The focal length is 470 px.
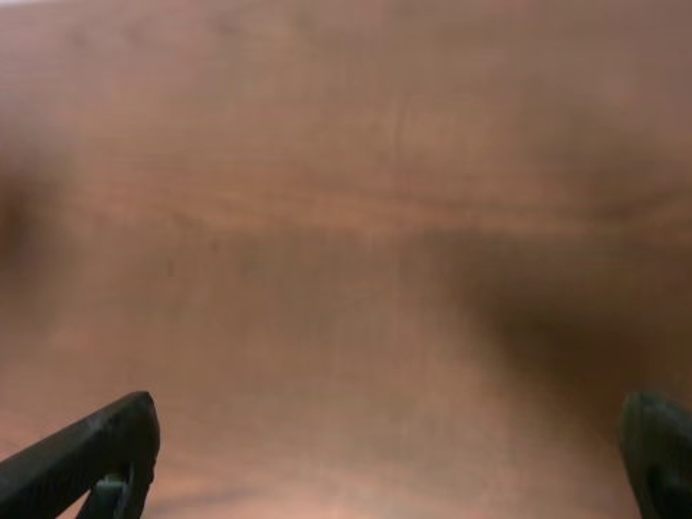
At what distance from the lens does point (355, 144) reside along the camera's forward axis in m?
0.382

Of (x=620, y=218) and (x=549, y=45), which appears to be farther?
(x=549, y=45)

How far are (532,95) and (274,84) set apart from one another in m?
0.231

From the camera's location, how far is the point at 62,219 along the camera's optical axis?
1.417 ft

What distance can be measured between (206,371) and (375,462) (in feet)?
0.431

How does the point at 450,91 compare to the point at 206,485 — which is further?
the point at 450,91

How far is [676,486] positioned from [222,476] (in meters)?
0.270

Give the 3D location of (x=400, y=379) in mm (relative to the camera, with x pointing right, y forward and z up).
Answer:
(34, 288, -74)

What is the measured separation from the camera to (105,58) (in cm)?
52.9

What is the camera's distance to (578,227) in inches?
11.81

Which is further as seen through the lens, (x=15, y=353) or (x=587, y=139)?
(x=15, y=353)

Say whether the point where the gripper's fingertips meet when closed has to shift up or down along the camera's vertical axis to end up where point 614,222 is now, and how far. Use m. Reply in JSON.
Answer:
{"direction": "up", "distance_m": 0.059}

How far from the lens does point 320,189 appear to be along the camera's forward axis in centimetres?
37.1

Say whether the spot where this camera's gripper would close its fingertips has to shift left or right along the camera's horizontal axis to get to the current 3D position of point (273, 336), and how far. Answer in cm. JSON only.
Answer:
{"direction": "left", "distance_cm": 5.7}

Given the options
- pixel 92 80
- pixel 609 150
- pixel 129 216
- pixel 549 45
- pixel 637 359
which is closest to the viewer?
pixel 637 359

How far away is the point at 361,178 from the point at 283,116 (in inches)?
4.17

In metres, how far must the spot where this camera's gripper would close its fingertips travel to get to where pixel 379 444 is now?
0.196

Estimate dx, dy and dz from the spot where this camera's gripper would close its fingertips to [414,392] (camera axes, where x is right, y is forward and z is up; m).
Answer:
(0.034, 0.188, -0.047)

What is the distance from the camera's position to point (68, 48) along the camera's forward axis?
21.95 inches

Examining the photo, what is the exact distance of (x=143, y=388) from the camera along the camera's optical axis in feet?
1.100

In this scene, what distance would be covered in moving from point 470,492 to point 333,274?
0.533 feet

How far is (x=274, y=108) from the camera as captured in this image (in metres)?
0.425

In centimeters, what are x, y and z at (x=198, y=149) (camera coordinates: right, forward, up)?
(-13.0, 42.7, 9.8)

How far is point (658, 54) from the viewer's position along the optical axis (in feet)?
1.126

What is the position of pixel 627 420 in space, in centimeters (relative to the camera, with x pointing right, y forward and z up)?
(5.6, 8.9, -3.2)

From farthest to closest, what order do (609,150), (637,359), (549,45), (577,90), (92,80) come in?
(92,80) → (549,45) → (577,90) → (609,150) → (637,359)

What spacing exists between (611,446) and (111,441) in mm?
252
